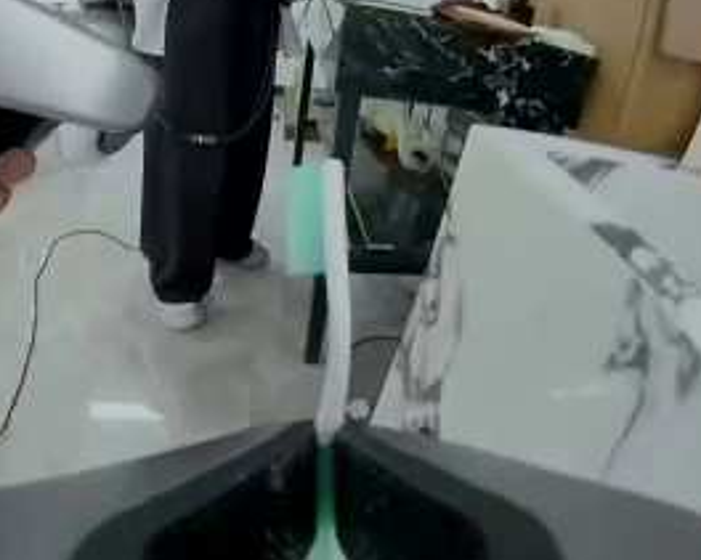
Operator: Locate any counter and estimate the distance from the camera (centimeters).
Robot: (675, 330), 11 cm
Operator: What's the depth of point (155, 341) in this frame? A rough figure will do.
Robot: around 106 cm
Operator: Nearer to camera: point (505, 9), or point (192, 367)?
Robot: point (505, 9)
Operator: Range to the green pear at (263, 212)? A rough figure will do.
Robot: not in view
